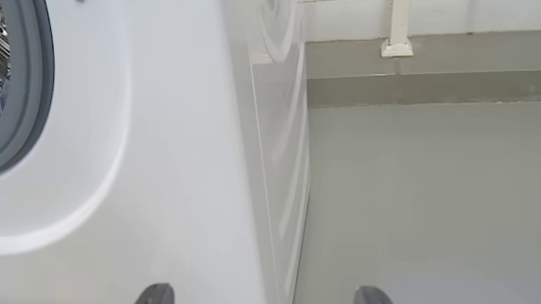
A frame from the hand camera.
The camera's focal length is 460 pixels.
### Estimate the distance between the camera and the spot at column 405, row 250. I need it in centimeters. Round it. Reply in plain English.
I'd estimate 66 centimeters.

### depth check: the spot at column 274, row 134 vs the spot at column 238, row 158, which is farther
Reply in plain English.
It would be the spot at column 274, row 134.

### camera to the spot at column 178, row 262 distance pls
I need it in centimeters. Round it. Reply in plain English.
It's 40 centimeters away.

### Is the spot at column 127, row 118 farther from the camera than the spot at column 493, row 24?
No.

### Range to the spot at column 27, row 247, in centimeters? Round it. Reply in plain English.
Its depth is about 42 centimeters.

### How far is the spot at column 178, row 262 to the spot at column 405, row 250, in centimeters? Round it. Reply in plain English.
Best guess: 39 centimeters.

